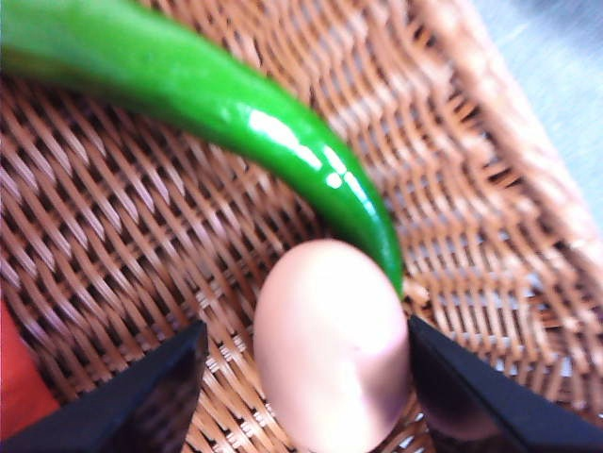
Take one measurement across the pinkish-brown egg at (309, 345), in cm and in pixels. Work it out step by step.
Actual size ~ 4.1 cm
Edges: (253, 345), (409, 345)
Size in the image = 409 - 253 = 156 px
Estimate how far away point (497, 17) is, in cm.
18.3
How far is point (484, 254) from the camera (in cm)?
13.3
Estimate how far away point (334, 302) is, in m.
0.106
